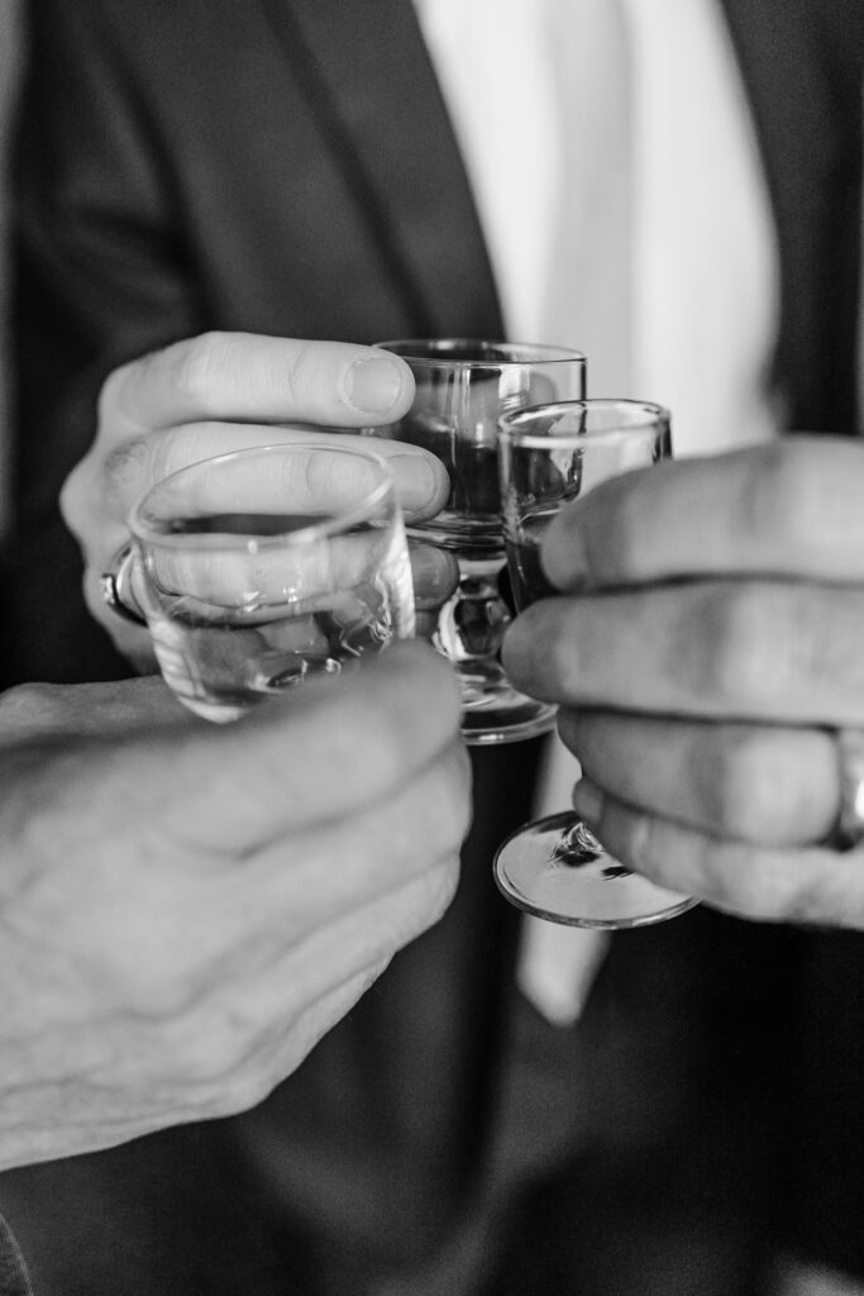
**Let me know the depth of the stemmed shot glass at (530,504).
A. 105.2 cm B. 56.9 cm C. 30.8 cm**
C

**closer to camera: the spot at pixel (582,285) or the silver ring at (120,587)?
A. the spot at pixel (582,285) B. the silver ring at (120,587)**
B

**Depth reading at the spot at pixel (94,225)?
A. 69.5 cm B. 16.1 cm C. 42.7 cm D. 26.2 cm**
C

**Guess how far the spot at pixel (370,243) is from the lens.
A. 89.1 cm B. 60.4 cm C. 27.8 cm D. 41.0 cm**
D

